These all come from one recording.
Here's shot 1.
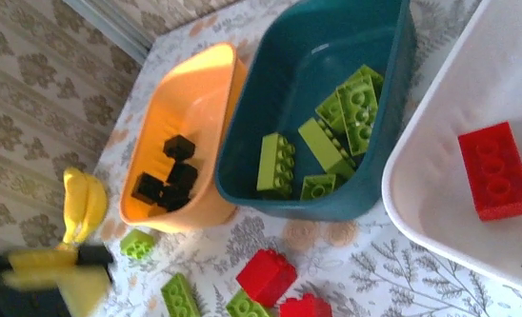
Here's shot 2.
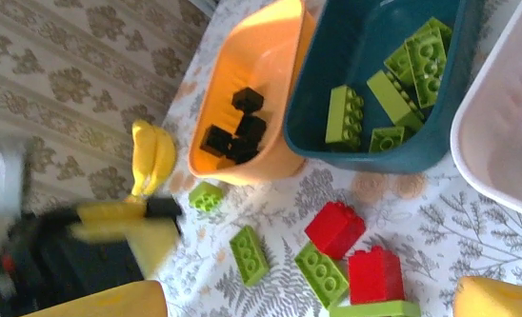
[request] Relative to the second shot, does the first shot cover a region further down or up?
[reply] Up.
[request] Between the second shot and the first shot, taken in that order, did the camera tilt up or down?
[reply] Up.
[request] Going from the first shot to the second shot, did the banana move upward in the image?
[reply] Yes.
